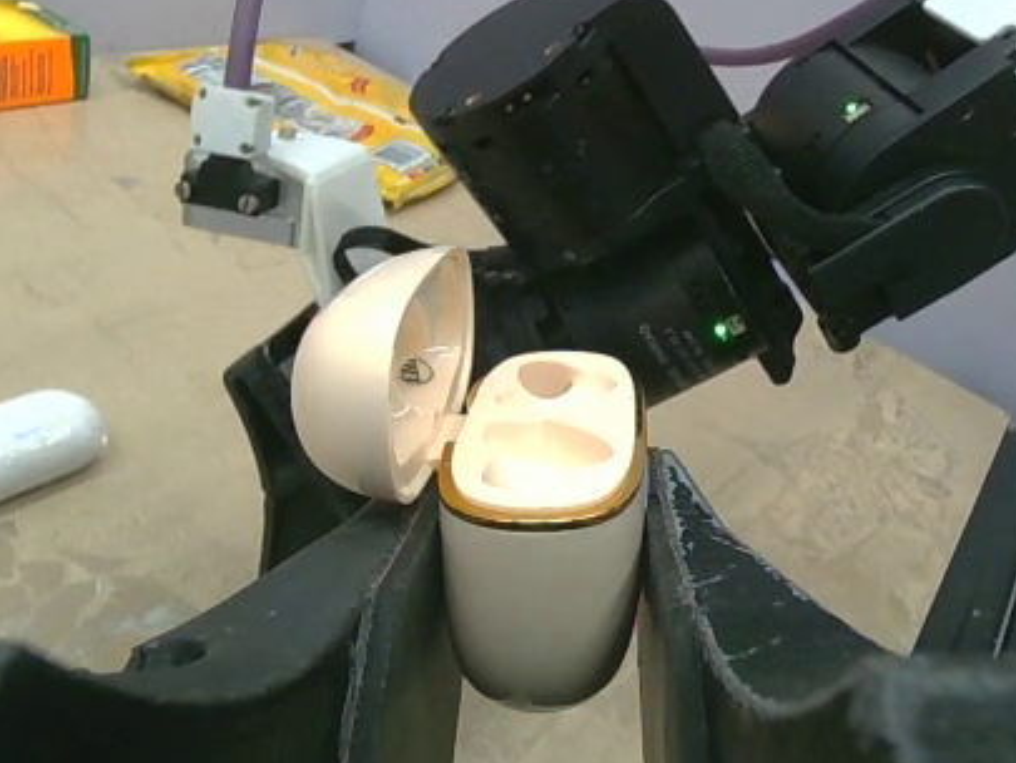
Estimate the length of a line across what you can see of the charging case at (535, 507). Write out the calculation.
Actual size ≈ 5.0 cm
Edge pixels: (367, 273), (629, 638)
Size in the image = √((629 − 367)² + (638 − 273)²) = 449 px
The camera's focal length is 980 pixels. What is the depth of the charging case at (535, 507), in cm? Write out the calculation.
Depth = focal length × actual size ÷ size in the image = 980 × 5.0 ÷ 449 = 10.9 cm
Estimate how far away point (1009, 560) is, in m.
0.557
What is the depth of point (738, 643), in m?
0.077
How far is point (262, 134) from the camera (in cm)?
27.7
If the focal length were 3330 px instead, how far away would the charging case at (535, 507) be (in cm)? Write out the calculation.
Depth = focal length × actual size ÷ size in the image = 3330 × 5.0 ÷ 449 = 37.1 cm
